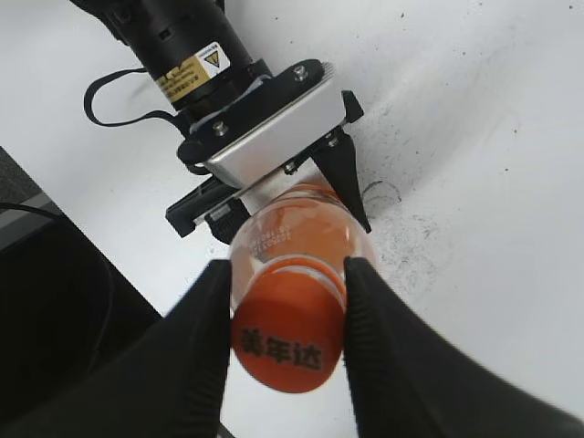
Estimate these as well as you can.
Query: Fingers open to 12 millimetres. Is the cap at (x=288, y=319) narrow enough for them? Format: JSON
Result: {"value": false}
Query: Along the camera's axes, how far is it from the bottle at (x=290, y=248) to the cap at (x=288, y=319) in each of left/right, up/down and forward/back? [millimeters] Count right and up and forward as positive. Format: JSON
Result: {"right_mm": 0, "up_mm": -13, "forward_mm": -35}
